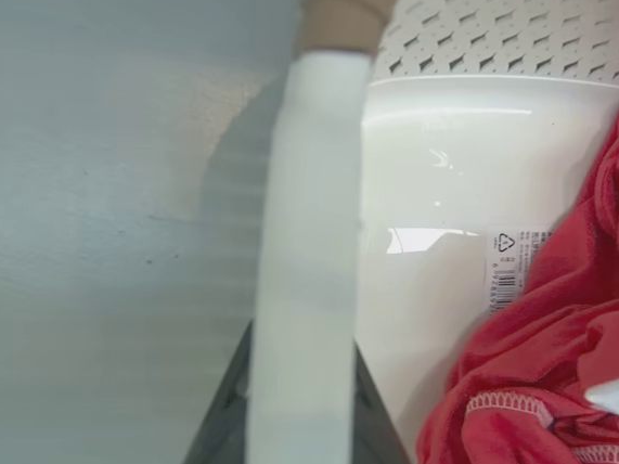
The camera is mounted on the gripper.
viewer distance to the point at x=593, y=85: 21.9 cm
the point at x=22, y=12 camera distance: 19.5 cm
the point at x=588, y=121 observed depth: 22.3 cm
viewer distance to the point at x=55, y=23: 19.7 cm
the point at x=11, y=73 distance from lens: 19.5 cm
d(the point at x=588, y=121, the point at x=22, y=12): 21.8 cm
